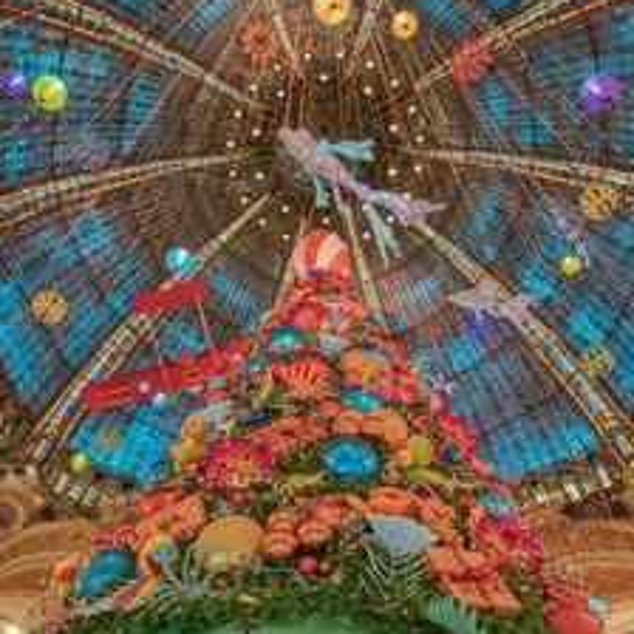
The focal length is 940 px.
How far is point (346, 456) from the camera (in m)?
5.625
